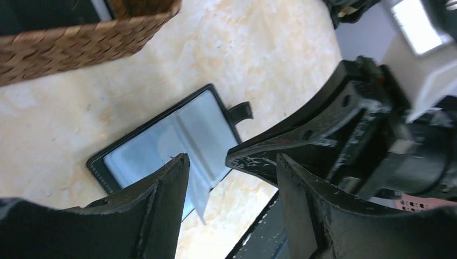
<question>Looking down from my wrist, is the holder near (x=172, y=140) off to my left? (Y/N)</question>
<answer>Y</answer>
<question>In the direction the gripper is pointing, how far off is the holder near (x=172, y=140), in m? Roughly is fine.</question>
<answer>About 0.06m, forward only.</answer>
